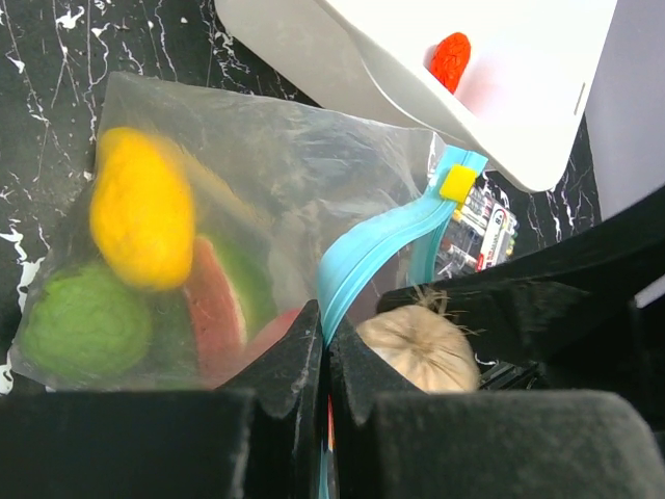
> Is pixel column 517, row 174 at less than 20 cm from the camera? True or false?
False.
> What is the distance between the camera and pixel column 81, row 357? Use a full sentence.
Pixel column 81, row 357 lies at roughly 27.5 cm from the camera.
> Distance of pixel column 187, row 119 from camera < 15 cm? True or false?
False.
